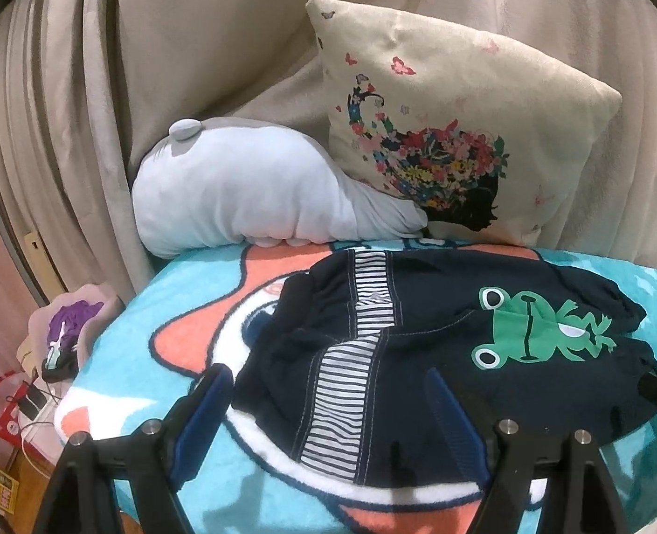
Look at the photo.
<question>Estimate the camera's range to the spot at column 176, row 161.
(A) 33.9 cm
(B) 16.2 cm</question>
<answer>(A)</answer>
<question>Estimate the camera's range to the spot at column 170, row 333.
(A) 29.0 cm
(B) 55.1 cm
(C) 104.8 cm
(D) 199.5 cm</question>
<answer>(A)</answer>
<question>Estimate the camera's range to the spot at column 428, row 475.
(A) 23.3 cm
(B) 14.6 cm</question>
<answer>(B)</answer>
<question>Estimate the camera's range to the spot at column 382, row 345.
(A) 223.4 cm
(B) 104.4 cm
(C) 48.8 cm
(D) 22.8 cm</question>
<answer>(D)</answer>
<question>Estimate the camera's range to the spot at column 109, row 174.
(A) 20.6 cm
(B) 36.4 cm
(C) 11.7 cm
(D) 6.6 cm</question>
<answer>(B)</answer>
